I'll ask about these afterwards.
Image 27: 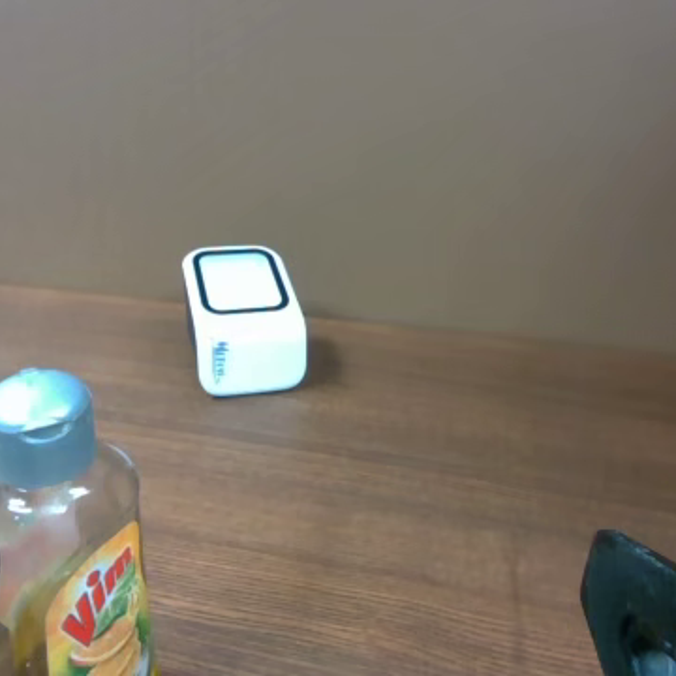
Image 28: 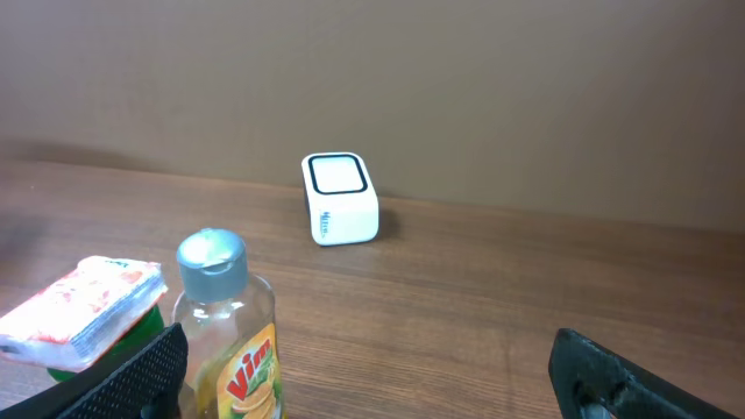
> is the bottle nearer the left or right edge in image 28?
Left
